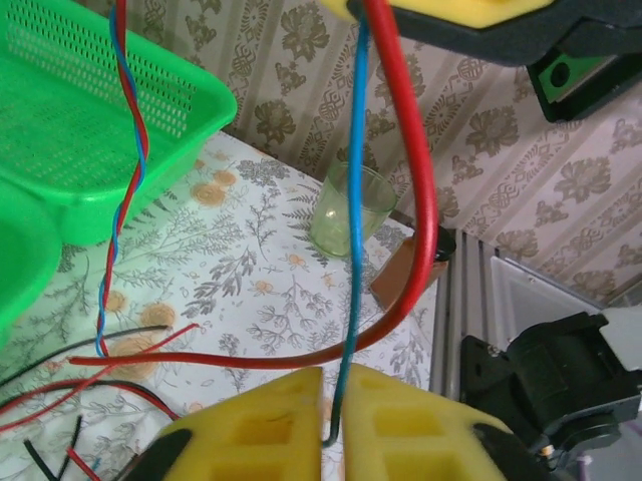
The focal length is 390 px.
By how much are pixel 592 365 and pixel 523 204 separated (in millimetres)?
337

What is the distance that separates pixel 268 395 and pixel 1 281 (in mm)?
285

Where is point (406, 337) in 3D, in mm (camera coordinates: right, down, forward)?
(90, 105, 425)

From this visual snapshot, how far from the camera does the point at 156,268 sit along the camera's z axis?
1.205 ft

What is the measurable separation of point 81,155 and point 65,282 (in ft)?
0.550

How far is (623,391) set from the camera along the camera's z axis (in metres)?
0.256

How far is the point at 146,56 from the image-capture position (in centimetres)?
45.0

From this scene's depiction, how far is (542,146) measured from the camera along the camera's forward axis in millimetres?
509

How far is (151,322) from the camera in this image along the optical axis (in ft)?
1.082

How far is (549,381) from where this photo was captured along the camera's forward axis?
286 mm

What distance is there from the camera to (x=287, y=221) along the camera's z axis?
18.96 inches

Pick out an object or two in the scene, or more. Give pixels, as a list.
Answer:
- thin blue wire (353, 200)
- thicker red wire (421, 180)

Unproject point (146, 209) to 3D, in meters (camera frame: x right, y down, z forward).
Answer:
(-0.187, -0.033, 0.410)

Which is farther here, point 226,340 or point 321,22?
point 321,22

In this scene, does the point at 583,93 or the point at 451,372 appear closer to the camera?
the point at 583,93

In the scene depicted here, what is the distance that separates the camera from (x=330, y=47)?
1.669 feet

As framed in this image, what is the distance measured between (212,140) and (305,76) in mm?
157

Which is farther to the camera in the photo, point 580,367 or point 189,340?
point 189,340
